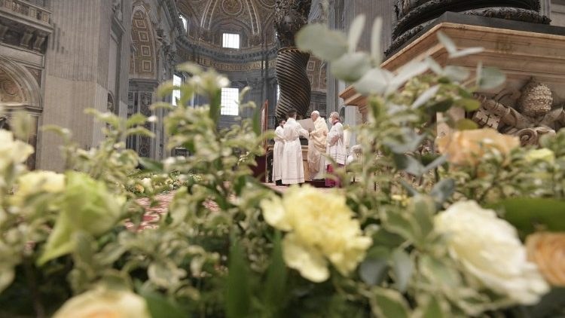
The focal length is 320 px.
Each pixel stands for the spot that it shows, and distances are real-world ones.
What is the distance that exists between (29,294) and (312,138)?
233 inches

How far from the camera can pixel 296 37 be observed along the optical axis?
10.1 inches

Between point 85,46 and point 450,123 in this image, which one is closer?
point 450,123

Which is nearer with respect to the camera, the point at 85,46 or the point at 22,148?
the point at 22,148

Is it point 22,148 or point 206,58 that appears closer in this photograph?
point 22,148

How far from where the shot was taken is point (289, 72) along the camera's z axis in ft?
21.7

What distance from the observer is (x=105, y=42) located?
769cm

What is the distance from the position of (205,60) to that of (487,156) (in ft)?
66.9

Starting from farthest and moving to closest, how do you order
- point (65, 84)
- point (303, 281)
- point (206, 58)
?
point (206, 58) → point (65, 84) → point (303, 281)

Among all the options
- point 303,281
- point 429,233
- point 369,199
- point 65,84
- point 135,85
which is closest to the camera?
point 429,233

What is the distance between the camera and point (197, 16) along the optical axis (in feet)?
63.5

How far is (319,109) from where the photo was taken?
656 inches

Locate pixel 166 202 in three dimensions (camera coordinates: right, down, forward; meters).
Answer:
(-1.01, 0.38, 2.82)

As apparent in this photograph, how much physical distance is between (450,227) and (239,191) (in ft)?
0.66

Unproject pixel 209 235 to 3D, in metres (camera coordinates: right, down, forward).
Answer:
(-0.08, 0.09, 0.36)

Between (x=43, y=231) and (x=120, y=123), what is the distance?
0.12m

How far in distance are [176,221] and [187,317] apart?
0.35 feet

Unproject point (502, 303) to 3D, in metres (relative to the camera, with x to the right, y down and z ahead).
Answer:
(0.14, 0.09, 0.21)

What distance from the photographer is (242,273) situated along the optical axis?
0.23 m

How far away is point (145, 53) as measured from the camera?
13094 millimetres

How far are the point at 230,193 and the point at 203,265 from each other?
0.08 meters

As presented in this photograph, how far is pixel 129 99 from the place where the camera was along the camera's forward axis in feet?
43.8

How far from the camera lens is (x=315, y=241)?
0.77 feet
